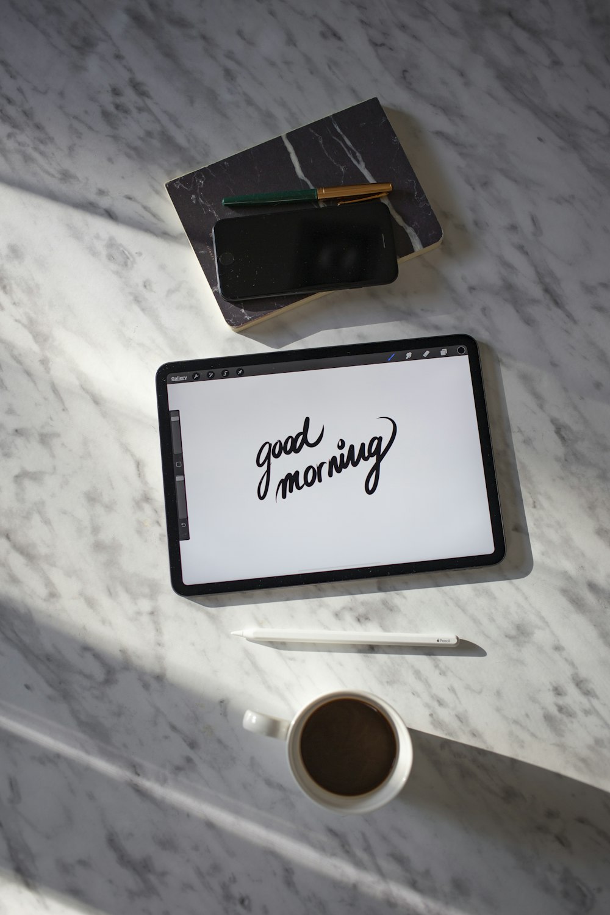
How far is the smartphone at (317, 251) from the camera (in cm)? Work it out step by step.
Edge pixels: (214, 260), (395, 237)
Real size across the view ≈ 20.4 cm
Size in pixels = sqrt((395 - 214)^2 + (260 - 237)^2) = 182 px
Focal length ≈ 630 px
Depth = focal length * real size / size in pixels = 630 * 20.4 / 182 = 70.6 cm
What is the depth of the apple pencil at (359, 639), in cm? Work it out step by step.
Edge pixels: (232, 635), (459, 642)
Real size across the view ≈ 24.6 cm
Size in pixels = sqrt((459 - 232)^2 + (642 - 635)^2) = 227 px
Depth = focal length * real size / size in pixels = 630 * 24.6 / 227 = 68.3 cm
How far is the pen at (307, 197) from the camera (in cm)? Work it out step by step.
Edge pixels: (222, 205), (391, 190)
Real size across the view ≈ 19.2 cm
Size in pixels = sqrt((391 - 222)^2 + (205 - 190)^2) = 170 px
Depth = focal length * real size / size in pixels = 630 * 19.2 / 170 = 71.2 cm
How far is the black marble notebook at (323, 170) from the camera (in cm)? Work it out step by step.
Edge pixels: (198, 262), (412, 168)
Real size across the view ≈ 27.2 cm
Size in pixels = sqrt((412 - 198)^2 + (262 - 168)^2) = 234 px
Depth = focal length * real size / size in pixels = 630 * 27.2 / 234 = 73.2 cm
